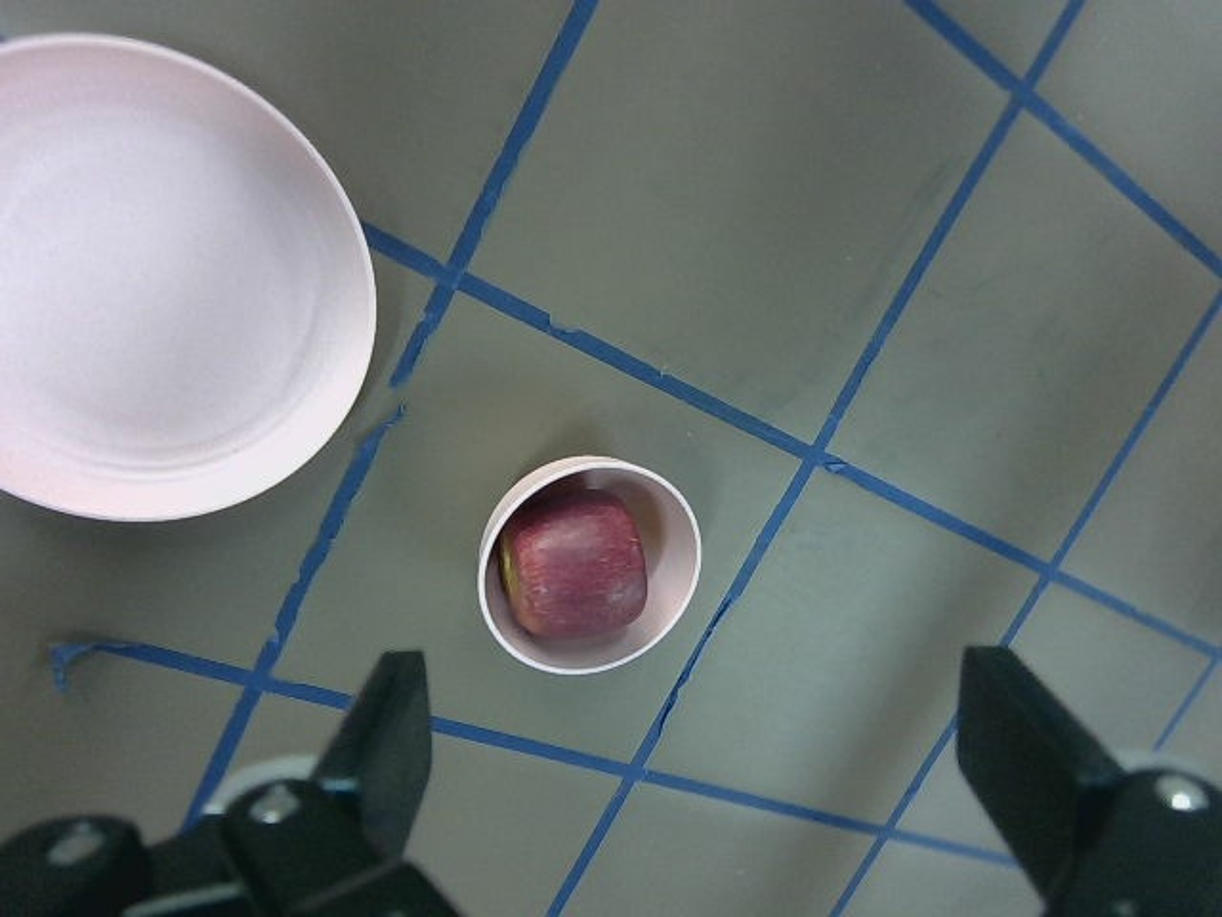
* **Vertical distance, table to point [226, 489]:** 2.3 cm.
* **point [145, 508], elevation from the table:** 2.4 cm.
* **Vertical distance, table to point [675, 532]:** 3.5 cm.
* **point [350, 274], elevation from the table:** 2.1 cm.
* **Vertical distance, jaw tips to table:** 31.6 cm.
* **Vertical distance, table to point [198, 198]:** 0.0 cm.
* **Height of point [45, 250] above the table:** 0.0 cm.
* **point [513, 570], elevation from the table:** 4.7 cm.
